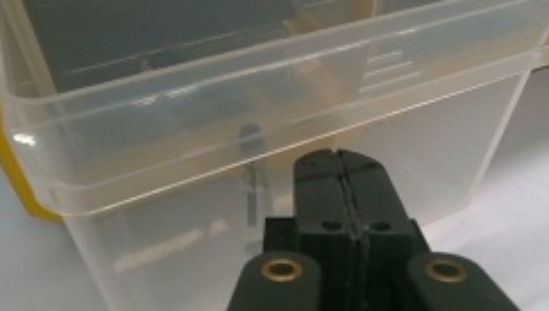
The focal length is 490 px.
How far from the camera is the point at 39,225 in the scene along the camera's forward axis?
18.6 centimetres

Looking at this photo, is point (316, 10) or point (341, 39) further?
point (316, 10)

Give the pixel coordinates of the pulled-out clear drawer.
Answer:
(277, 85)

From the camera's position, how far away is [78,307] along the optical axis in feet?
0.531

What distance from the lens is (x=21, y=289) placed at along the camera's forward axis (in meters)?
0.166

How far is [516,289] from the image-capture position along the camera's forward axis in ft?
0.548

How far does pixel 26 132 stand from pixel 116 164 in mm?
12

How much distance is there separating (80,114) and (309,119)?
3.6 cm

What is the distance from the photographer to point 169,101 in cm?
6.6

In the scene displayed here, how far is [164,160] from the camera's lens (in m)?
0.071

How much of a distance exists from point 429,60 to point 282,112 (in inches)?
1.14

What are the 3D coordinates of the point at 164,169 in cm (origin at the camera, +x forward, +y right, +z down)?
(7.3, -1.6, 0.2)

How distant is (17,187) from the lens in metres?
0.156

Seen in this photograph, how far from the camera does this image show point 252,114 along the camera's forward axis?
0.246 feet

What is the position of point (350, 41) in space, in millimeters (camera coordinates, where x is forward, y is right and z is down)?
(76, 12, -17)

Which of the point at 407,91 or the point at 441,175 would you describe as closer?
the point at 407,91

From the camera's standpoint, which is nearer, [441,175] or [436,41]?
[436,41]
